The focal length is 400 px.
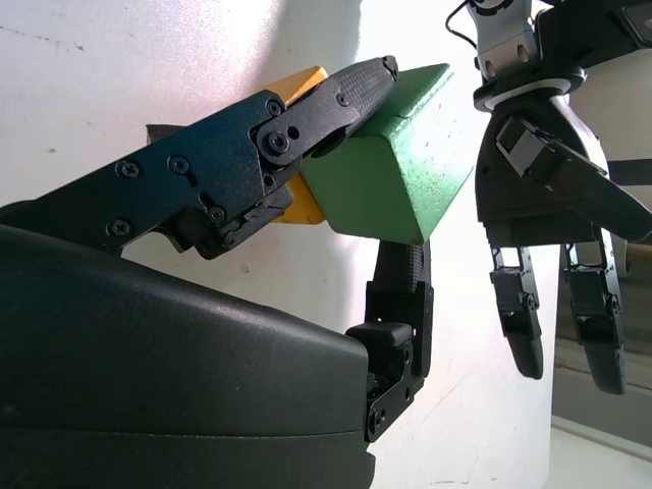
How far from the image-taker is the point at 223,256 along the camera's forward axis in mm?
254

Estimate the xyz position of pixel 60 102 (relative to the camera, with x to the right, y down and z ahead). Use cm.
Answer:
(-12.8, -6.7, 18.6)

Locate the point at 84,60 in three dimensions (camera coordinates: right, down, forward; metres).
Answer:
(-0.120, -0.089, 0.190)

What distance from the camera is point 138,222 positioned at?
0.234 ft

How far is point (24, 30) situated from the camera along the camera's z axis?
0.17 m

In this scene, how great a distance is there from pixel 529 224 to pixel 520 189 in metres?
0.02

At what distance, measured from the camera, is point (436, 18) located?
14.56 inches

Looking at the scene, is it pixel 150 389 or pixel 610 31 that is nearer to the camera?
pixel 150 389

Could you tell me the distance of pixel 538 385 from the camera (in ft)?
2.24

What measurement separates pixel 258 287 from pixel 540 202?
0.19 metres

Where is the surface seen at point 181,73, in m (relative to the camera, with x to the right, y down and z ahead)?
(-0.085, -0.096, 0.223)

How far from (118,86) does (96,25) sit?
28mm

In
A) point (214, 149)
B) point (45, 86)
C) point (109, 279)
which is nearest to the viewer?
point (109, 279)

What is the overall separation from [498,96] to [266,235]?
183 mm

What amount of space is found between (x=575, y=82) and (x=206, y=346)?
0.928 ft

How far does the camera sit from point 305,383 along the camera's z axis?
7.7cm

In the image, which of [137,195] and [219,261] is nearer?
[137,195]

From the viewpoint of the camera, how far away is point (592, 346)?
26.6 centimetres

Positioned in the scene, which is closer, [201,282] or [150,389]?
[150,389]

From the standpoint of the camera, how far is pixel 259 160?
3.42 inches

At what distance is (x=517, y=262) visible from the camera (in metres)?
0.29

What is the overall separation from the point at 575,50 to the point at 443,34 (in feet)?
0.55

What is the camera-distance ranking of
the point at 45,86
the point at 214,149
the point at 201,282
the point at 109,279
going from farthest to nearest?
the point at 201,282
the point at 45,86
the point at 214,149
the point at 109,279
